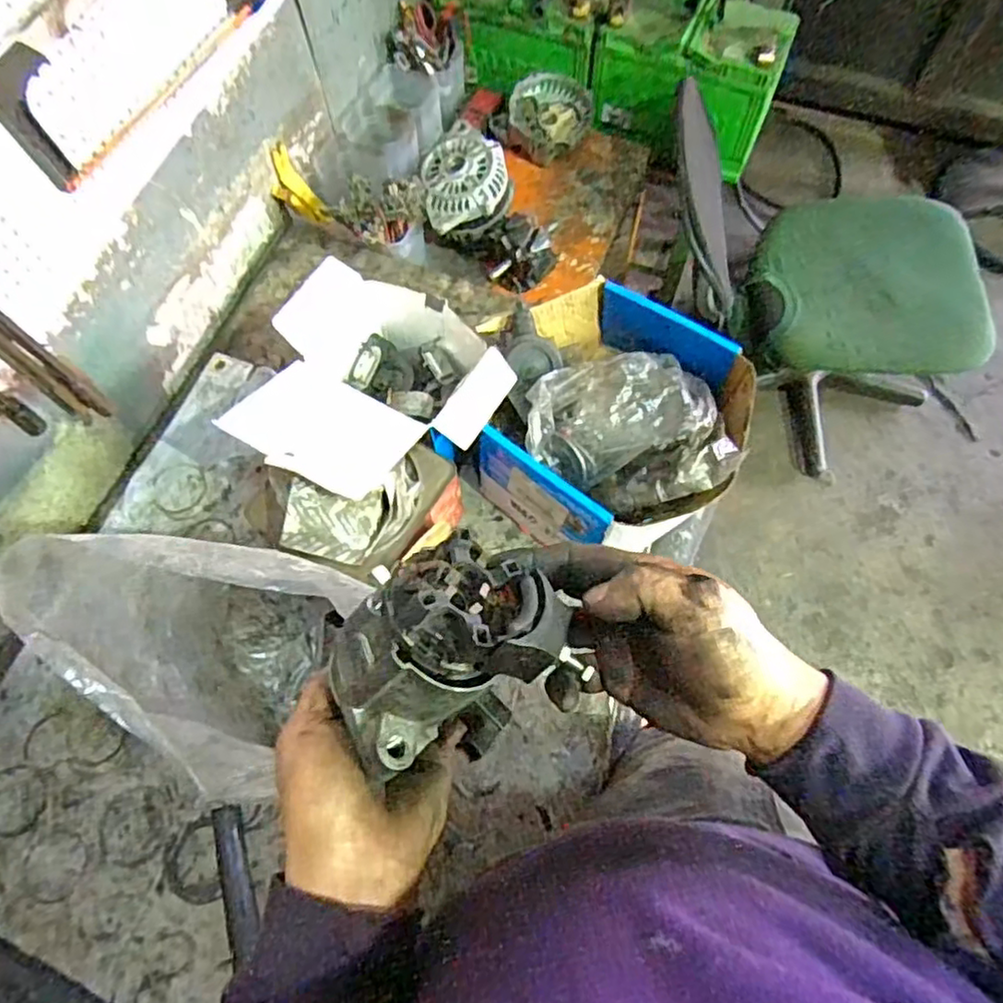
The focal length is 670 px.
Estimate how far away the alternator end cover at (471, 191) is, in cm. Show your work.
Edges: (461, 133), (461, 237)
Real size ≈ 15.7 cm
Size in pixels = 237 - 133 = 104 px
Distance = focal length * real size / size in pixels = 670 * 15.7 / 104 = 101.1 cm
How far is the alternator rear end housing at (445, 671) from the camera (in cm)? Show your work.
Edges: (339, 714), (572, 604)
Real size ≈ 12.9 cm
Size in pixels = sqrt((572 - 339)^2 + (714 - 604)^2) = 258 px
Distance = focal length * real size / size in pixels = 670 * 12.9 / 258 = 33.5 cm
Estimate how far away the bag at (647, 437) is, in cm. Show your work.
Edges: (526, 450), (739, 450)
Real size ≈ 24.3 cm
Size in pixels = 739 - 526 = 213 px
Distance = focal length * real size / size in pixels = 670 * 24.3 / 213 = 76.4 cm
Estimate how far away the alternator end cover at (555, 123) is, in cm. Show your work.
Edges: (546, 71), (546, 164)
Real size ≈ 16.1 cm
Size in pixels = 164 - 71 = 93 px
Distance = focal length * real size / size in pixels = 670 * 16.1 / 93 = 116.0 cm
